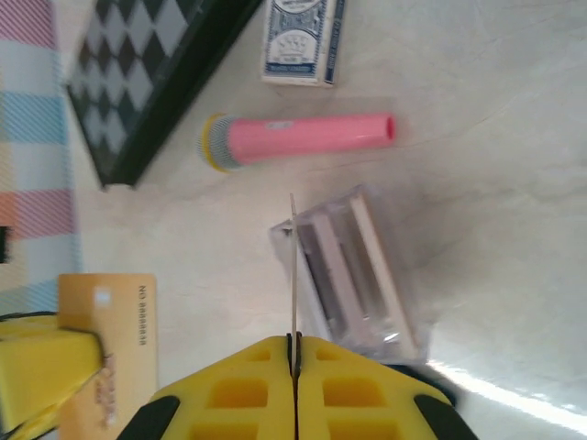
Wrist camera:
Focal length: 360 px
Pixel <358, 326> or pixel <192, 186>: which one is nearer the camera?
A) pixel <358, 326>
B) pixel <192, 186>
A) pixel <358, 326>
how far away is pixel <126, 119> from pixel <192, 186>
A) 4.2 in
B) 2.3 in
A) 4.2 in
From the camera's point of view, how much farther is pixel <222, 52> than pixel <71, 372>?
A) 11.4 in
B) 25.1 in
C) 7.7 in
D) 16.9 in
C) 7.7 in
